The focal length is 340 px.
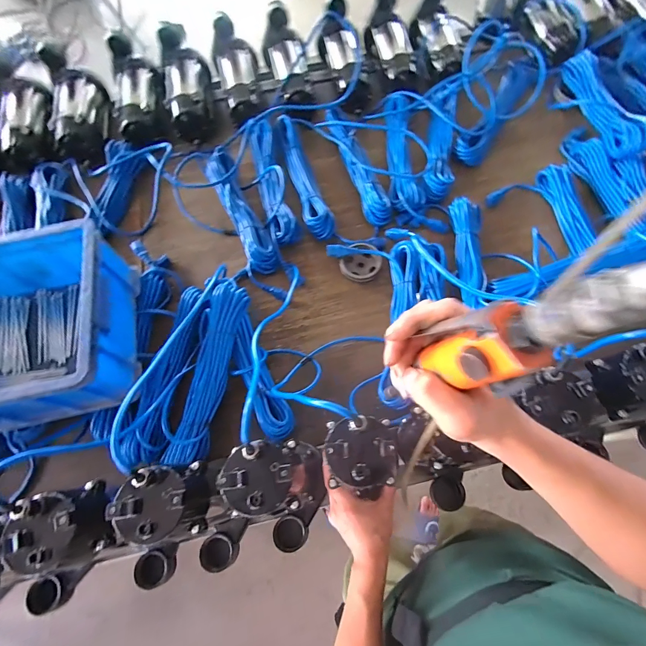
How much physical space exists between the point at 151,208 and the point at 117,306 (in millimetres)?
360

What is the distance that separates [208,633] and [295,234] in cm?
161.9

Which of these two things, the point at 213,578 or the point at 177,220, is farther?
the point at 213,578

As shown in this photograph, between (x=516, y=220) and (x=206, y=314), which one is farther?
(x=516, y=220)

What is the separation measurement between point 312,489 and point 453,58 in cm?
109.3

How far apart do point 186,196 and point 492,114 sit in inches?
32.13

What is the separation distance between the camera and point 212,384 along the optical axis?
641 mm

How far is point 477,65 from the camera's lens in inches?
35.03

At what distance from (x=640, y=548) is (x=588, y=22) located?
50.01 inches

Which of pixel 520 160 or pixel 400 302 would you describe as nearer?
pixel 400 302

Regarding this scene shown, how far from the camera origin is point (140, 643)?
1.358 m

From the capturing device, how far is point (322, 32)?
0.988 meters

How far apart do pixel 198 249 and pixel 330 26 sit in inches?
28.27

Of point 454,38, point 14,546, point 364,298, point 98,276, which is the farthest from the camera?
point 454,38

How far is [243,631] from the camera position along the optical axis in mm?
1325

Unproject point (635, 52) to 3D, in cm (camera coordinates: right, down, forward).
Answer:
(85.2, -72.9, 89.9)

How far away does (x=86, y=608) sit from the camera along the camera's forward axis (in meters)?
1.347

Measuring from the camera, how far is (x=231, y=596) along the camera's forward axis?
4.484 ft

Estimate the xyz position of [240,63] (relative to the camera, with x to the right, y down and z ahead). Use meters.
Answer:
(-0.213, -0.688, 0.979)

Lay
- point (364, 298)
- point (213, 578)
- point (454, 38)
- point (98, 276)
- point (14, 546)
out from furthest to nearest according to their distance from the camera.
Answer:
point (213, 578) → point (454, 38) → point (364, 298) → point (98, 276) → point (14, 546)

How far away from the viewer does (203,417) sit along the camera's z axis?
0.625 metres

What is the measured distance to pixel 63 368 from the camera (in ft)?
2.211

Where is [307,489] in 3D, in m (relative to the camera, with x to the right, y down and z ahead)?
(-0.024, 0.282, 0.550)
